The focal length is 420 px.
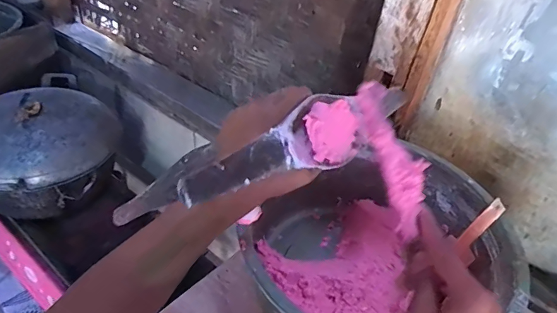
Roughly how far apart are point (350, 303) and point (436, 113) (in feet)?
1.439

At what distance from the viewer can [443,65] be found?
80.7cm

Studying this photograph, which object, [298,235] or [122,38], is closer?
[298,235]

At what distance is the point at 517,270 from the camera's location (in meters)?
0.592

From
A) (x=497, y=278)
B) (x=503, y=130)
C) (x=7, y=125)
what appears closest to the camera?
(x=497, y=278)

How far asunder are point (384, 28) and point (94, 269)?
0.633 m

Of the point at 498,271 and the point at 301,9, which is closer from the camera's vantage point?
the point at 498,271

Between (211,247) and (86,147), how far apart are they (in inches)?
24.81

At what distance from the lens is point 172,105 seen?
135.5 cm

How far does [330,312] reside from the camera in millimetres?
616

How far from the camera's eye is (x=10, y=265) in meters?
1.243

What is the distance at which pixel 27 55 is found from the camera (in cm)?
156.1

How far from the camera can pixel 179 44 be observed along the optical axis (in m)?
1.378

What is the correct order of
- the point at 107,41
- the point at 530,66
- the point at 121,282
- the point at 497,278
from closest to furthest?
the point at 121,282, the point at 497,278, the point at 530,66, the point at 107,41

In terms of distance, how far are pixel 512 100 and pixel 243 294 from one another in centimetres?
57.7

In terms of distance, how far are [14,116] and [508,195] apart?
1218mm

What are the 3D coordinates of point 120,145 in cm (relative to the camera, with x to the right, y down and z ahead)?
(-53.8, -3.6, 140.6)

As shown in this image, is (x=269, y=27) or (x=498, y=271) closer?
(x=498, y=271)

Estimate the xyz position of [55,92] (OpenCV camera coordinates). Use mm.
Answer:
(-677, -193, 1258)

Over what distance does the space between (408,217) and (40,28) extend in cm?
158.8

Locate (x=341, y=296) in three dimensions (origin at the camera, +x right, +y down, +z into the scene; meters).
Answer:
(0.094, 0.212, 0.629)

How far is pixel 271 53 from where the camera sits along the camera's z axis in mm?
1115

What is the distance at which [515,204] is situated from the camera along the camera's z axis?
2.758ft
